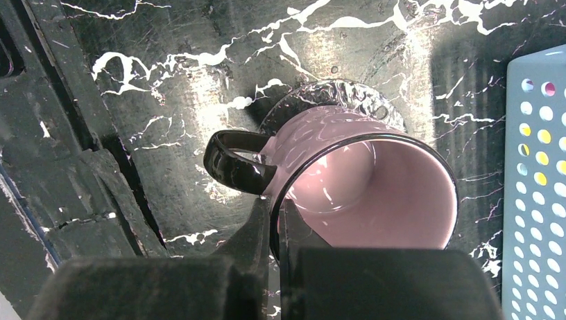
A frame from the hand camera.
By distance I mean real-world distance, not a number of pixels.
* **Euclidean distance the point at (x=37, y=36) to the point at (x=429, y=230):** 25.8 cm
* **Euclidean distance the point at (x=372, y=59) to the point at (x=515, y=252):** 19.5 cm
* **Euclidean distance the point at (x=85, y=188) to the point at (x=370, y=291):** 25.1 cm
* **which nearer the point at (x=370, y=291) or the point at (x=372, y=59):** The point at (x=370, y=291)
